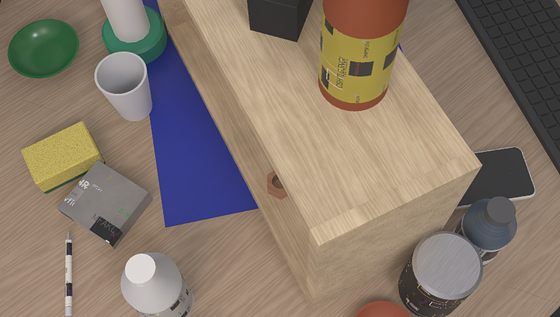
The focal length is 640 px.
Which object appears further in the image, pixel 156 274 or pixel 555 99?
pixel 555 99

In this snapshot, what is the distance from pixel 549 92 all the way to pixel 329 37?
48.2cm

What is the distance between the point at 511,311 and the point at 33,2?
0.80 m

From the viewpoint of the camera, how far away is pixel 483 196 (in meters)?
0.81

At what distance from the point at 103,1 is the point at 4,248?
336 millimetres

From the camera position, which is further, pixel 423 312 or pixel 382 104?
pixel 423 312

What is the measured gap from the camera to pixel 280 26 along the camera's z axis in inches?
23.74

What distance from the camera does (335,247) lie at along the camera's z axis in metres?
0.56

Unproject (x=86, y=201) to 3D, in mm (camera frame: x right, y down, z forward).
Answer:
(-240, 54, 799)

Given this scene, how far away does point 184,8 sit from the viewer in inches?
35.42

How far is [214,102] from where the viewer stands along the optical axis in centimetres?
86.7

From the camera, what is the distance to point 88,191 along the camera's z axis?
2.640ft

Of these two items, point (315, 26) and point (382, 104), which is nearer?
point (382, 104)

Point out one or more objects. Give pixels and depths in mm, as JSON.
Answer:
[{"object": "pen", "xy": [69, 275], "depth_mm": 780}, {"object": "sponge", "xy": [62, 157], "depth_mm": 817}, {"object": "bottle", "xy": [156, 286], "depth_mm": 646}, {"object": "box", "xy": [105, 203], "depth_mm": 797}]

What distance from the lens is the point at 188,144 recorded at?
2.817 feet

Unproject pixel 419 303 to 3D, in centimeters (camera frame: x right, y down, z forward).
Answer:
(15.4, 16.1, 71.1)

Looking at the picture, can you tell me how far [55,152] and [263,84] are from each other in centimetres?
35.6

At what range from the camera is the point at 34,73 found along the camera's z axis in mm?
904
